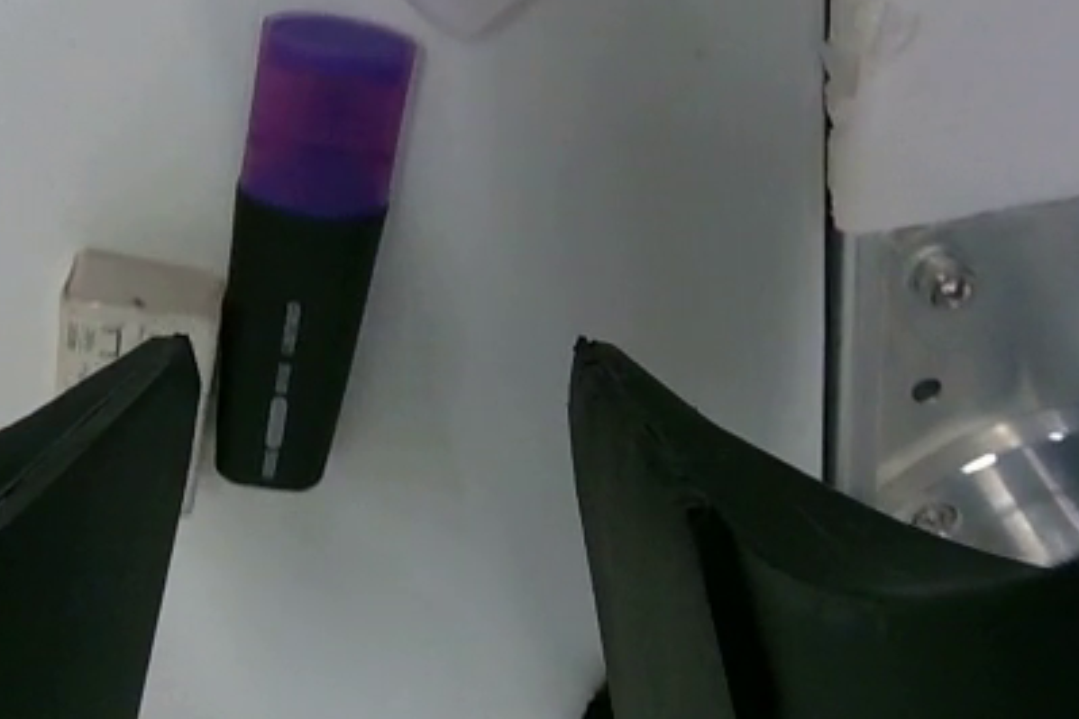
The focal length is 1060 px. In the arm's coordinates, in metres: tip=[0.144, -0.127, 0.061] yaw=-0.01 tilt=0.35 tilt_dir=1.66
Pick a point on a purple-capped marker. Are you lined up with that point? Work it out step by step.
Purple-capped marker: pixel (336, 71)
Spot straight below the gripper: (393, 195)
Error right in the picture ≈ -0.008 m
Error up in the picture ≈ 0.026 m
Picture right, in the arm's axes = (cos(yaw), sin(yaw)) = (cos(-0.01), sin(-0.01)) = (1.000, -0.010)
Picture up, in the arm's axes = (-sin(yaw), cos(yaw)) = (0.010, 1.000)
Move = error right × picture right + error up × picture up = -0.008 × (1.000, -0.010) + 0.026 × (0.010, 1.000) = (-0.008, 0.026) m
Target = tip + move = (0.144, -0.127) + (-0.008, 0.026) = (0.136, -0.101) m
Length of the move = √((-0.008)² + 0.026²) = 0.027 m
Lined up (within 0.02 m)? 0.027 ≥ 0.02, so no
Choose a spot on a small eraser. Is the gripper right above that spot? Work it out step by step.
Small eraser: pixel (125, 301)
Spot straight below the gripper: (393, 195)
Error right in the picture ≈ -0.051 m
Error up in the picture ≈ -0.021 m
Picture right, in the arm's axes = (cos(yaw), sin(yaw)) = (cos(-0.01), sin(-0.01)) = (1.000, -0.010)
Picture up, in the arm's axes = (-sin(yaw), cos(yaw)) = (0.010, 1.000)
Move = error right × picture right + error up × picture up = -0.051 × (1.000, -0.010) + (-0.021) × (0.010, 1.000) = (-0.051, -0.020) m
Target = tip + move = (0.144, -0.127) + (-0.051, -0.020) = (0.093, -0.147) m
Length of the move = √((-0.051)² + (-0.020)²) = 0.055 m
Lined up (within 0.02 m)? 0.055 ≥ 0.02, so no
